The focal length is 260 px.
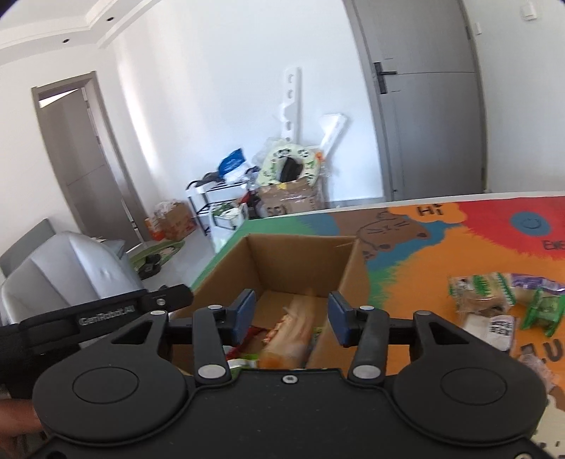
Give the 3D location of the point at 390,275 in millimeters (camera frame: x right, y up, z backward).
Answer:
(147, -60, -363)

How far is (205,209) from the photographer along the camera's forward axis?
2.392m

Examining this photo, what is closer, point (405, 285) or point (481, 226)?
point (405, 285)

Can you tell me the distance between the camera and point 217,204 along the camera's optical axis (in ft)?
6.808

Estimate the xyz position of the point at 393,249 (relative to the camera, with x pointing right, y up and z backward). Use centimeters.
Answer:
(17.1, -2.6, -41.1)

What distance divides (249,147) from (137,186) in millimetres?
1365

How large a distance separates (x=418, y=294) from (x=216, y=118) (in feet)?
6.906

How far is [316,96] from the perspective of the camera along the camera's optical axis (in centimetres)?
169.3

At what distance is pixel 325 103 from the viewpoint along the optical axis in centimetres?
170.5

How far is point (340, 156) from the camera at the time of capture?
1.886 metres

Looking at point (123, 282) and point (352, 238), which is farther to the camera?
point (123, 282)

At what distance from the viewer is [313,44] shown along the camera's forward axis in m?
1.486

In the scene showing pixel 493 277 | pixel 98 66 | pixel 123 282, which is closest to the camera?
pixel 493 277

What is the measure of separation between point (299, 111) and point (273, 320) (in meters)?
1.731

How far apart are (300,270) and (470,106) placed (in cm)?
190.1

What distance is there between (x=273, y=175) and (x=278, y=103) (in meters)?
0.574

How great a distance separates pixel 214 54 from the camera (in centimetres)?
167.5

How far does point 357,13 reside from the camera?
1.277 m

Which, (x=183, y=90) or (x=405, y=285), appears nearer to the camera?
(x=405, y=285)

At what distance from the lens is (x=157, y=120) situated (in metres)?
2.122

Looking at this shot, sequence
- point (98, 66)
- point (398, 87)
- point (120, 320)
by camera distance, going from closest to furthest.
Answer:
point (120, 320)
point (398, 87)
point (98, 66)

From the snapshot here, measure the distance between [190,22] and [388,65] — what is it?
160.7 cm

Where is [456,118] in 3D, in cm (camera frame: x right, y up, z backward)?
(118.2, 81.9, -147.3)
